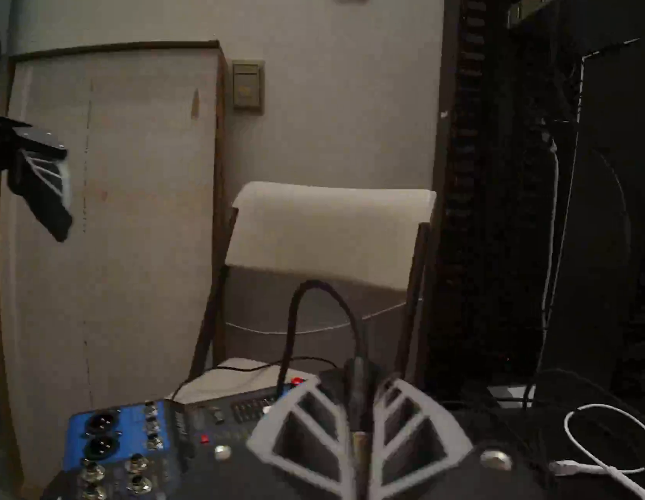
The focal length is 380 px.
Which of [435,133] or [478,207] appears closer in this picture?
[478,207]

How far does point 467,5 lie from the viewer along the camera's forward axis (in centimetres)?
88.4

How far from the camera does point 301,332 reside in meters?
1.183

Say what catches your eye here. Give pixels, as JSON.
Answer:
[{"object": "thin black aux cable", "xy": [316, 283]}]

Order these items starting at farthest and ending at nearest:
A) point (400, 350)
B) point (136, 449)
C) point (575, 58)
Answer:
point (575, 58), point (400, 350), point (136, 449)

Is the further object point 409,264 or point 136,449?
point 409,264

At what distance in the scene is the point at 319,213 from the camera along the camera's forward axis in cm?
84.6

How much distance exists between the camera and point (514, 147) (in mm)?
943

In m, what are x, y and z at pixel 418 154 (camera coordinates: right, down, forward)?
(0.272, -0.280, 1.082)

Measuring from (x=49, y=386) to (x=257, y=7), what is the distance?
1.163 metres

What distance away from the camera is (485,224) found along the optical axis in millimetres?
987

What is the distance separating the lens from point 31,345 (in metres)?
0.944

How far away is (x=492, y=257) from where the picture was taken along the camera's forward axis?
3.293ft

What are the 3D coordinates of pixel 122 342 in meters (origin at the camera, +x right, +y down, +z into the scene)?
(-0.521, 0.234, 0.955)

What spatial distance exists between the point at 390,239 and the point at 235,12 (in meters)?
0.760

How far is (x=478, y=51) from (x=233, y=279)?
0.902 meters

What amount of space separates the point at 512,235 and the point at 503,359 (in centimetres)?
38.1

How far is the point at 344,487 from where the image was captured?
0.226 feet
